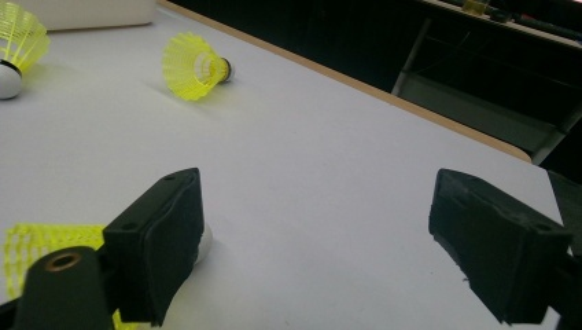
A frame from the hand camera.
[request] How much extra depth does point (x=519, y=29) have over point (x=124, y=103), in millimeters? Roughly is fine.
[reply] 670
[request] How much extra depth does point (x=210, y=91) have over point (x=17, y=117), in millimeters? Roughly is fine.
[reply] 103
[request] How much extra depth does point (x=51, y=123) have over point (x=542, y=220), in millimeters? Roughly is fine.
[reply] 165
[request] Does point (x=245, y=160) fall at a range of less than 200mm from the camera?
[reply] No
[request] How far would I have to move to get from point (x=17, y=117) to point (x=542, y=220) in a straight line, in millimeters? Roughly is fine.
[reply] 316
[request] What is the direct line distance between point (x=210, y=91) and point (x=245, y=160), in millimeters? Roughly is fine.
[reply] 125
